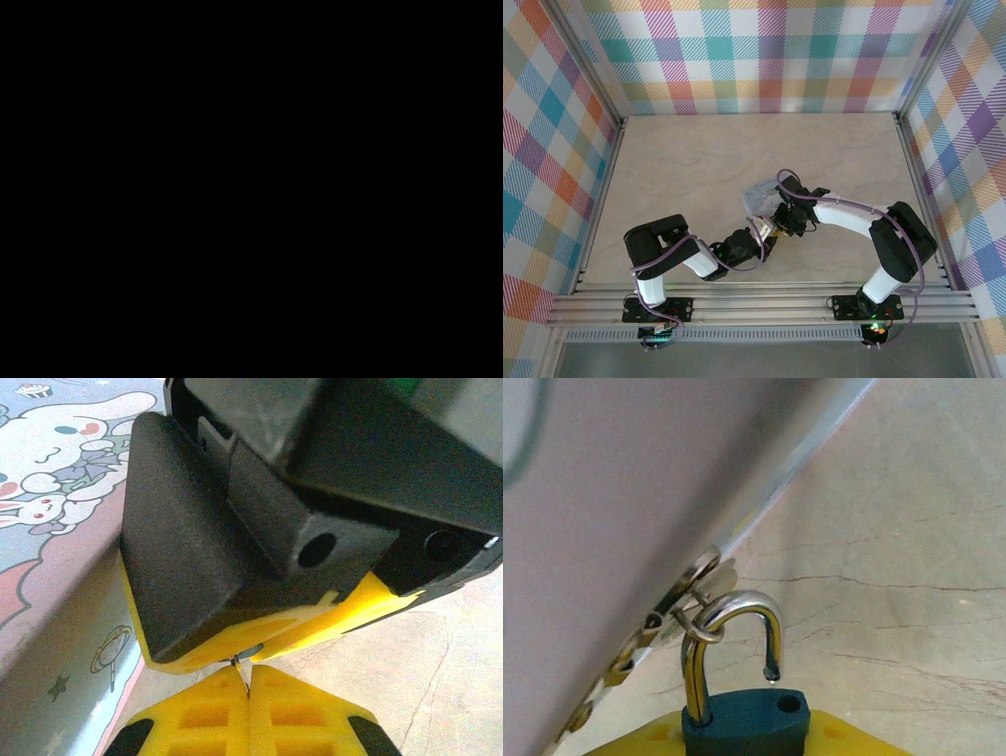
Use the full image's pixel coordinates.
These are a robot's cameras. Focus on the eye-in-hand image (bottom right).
the small dark blue-green padlock @ (x=745, y=743) less than 0.9 cm from the end effector fingertips
(1) Yes (2) No
Answer: 2
